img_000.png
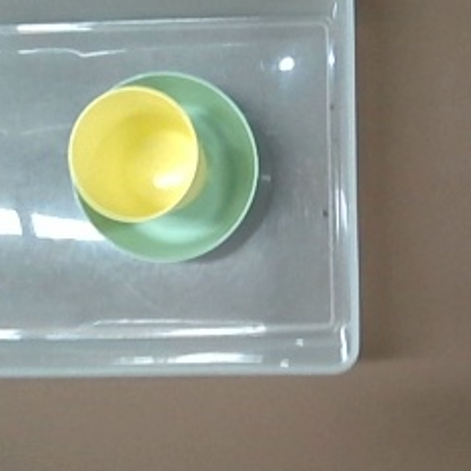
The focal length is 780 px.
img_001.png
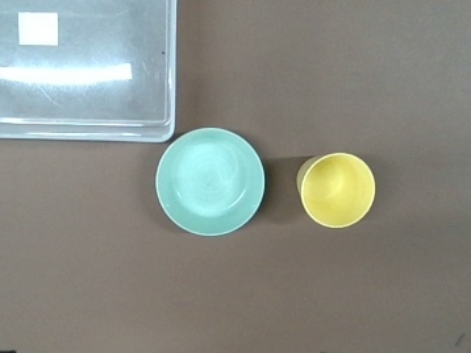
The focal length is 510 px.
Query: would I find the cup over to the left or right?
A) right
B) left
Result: A
